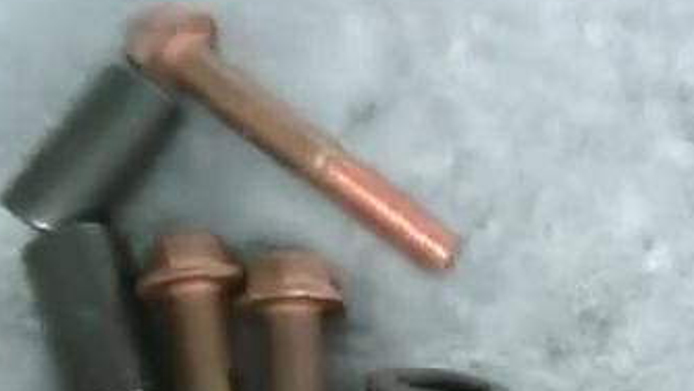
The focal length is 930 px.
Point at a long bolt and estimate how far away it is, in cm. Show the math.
Position in the image: (173, 38)
Edge pixels: (142, 14), (445, 267)
Span in pixels = √((445 - 142)² + (267 - 14)²) = 395 px
Physical span ≈ 7.5 cm
Distance = focal length · physical span / span in pixels = 930 · 7.5 / 395 = 17.7 cm
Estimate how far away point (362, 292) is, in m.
0.17
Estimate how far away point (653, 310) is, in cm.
16.8
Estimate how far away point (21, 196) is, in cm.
16.5
